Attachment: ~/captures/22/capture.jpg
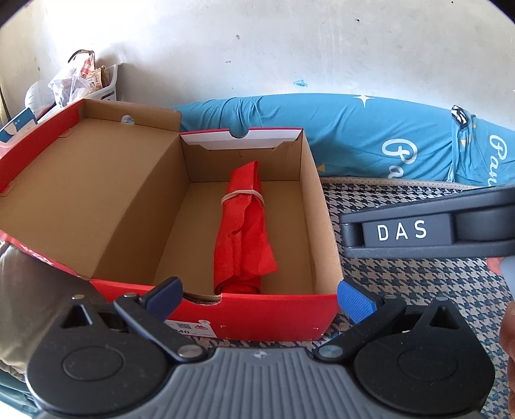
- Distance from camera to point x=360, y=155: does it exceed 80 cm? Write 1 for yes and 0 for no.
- 0
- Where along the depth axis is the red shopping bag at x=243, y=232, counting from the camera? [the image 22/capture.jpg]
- approx. 32.8 cm
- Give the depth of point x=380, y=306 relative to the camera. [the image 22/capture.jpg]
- approx. 9.1 cm
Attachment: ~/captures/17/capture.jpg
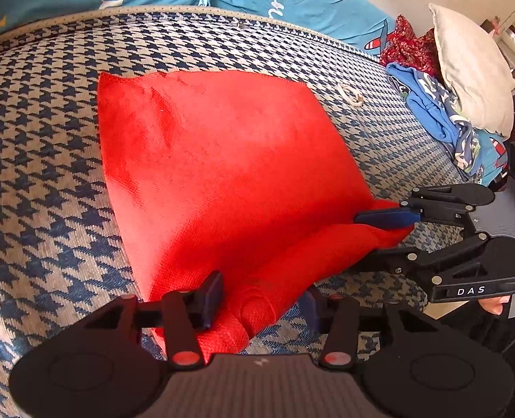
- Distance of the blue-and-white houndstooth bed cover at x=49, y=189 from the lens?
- approx. 13.5 cm
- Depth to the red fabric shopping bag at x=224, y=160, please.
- approx. 18.0 cm
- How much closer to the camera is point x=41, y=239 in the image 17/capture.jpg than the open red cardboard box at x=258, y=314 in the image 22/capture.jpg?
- 9.2 cm
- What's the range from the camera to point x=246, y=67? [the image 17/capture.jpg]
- approx. 29.4 cm
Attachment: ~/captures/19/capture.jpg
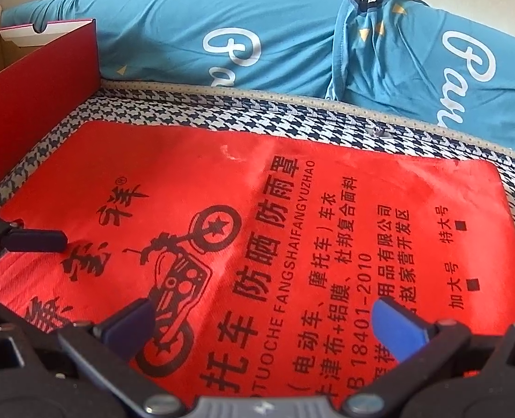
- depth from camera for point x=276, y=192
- approx. 29.3 cm
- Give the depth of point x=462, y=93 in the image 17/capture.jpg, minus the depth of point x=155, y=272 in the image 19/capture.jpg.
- 23.7 cm
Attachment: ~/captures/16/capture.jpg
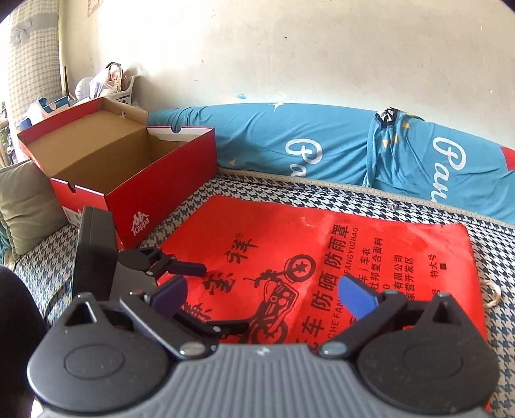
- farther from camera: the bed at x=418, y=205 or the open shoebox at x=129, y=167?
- the open shoebox
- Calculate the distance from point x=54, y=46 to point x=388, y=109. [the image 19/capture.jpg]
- approx. 44.1 cm
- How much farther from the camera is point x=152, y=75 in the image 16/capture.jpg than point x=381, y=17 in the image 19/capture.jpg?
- 29.6 cm
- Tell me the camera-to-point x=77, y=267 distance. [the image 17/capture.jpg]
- approx. 12.5 cm
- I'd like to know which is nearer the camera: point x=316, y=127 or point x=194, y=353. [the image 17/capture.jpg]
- point x=194, y=353
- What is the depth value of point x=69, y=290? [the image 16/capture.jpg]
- approx. 27.0 cm
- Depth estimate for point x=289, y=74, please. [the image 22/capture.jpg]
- approx. 46.1 cm
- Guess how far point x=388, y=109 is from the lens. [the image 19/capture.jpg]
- approx. 41.0 cm
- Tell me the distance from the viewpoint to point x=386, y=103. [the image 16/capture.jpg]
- approx. 44.2 cm
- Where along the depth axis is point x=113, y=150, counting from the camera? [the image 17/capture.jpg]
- approx. 15.0 cm
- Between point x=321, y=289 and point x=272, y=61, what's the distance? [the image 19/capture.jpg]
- approx. 32.0 cm
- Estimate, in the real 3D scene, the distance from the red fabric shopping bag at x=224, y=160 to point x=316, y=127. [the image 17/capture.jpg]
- approx. 10.8 cm
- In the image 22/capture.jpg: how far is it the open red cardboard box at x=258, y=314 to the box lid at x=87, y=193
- approx. 26.9 cm
